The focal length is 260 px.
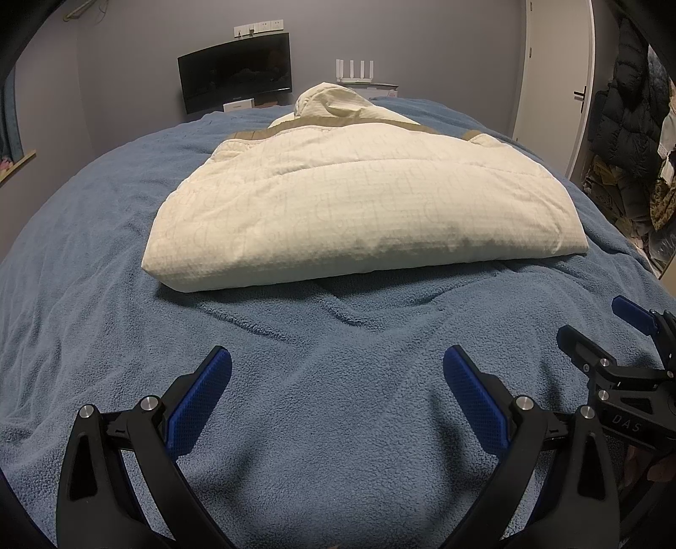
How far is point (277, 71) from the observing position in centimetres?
123.0

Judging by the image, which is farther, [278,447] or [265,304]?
[265,304]

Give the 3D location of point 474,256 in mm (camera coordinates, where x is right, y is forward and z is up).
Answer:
(137, 236, 22)

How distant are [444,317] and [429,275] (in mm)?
50

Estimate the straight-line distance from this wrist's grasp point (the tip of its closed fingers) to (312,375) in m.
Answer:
0.062

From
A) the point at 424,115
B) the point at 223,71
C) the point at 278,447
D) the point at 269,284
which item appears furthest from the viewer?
the point at 223,71

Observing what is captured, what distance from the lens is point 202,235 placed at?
22.0 cm

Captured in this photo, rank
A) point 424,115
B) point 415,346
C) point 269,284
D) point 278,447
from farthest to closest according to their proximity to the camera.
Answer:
point 424,115 → point 269,284 → point 415,346 → point 278,447

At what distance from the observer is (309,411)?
160 millimetres

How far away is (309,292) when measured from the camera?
0.233 m

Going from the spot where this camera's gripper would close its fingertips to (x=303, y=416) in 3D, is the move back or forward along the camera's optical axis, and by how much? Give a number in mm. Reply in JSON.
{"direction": "forward", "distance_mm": 26}

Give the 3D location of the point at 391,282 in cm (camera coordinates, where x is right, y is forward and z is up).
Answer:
(4.9, 24.0, -0.4)

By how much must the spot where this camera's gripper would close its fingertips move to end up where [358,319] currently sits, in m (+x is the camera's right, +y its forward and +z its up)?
(0.016, 0.083, 0.001)

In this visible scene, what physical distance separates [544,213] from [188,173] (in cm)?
59.9

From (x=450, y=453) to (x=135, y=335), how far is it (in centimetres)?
28.7

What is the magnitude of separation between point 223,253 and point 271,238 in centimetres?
4.6

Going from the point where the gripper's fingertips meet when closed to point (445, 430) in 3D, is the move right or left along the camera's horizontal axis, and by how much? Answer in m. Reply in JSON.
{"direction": "right", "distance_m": 0.072}

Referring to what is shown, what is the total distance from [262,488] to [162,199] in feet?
1.467

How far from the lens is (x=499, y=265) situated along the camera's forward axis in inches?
9.84

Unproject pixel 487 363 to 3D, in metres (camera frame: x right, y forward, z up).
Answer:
(0.118, 0.174, -0.067)

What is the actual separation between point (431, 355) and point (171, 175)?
557 millimetres

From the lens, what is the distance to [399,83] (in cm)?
147.7

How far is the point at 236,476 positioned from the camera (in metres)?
0.123

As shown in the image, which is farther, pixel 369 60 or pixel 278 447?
pixel 369 60

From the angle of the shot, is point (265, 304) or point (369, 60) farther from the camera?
point (369, 60)

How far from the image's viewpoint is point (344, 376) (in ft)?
0.580

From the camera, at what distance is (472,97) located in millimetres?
1601
